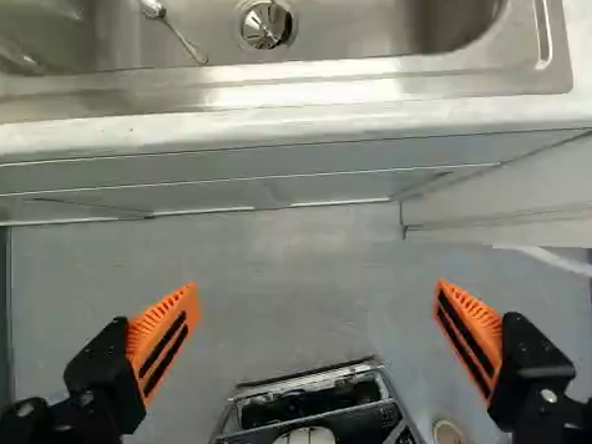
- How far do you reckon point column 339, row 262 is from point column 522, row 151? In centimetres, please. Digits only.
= 75.9
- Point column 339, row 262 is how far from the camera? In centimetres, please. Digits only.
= 109.3
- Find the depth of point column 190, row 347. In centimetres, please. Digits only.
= 109.8
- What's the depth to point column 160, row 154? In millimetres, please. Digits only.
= 315
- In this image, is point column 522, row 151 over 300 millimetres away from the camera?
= Yes
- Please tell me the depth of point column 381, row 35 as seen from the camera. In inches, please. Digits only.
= 19.0
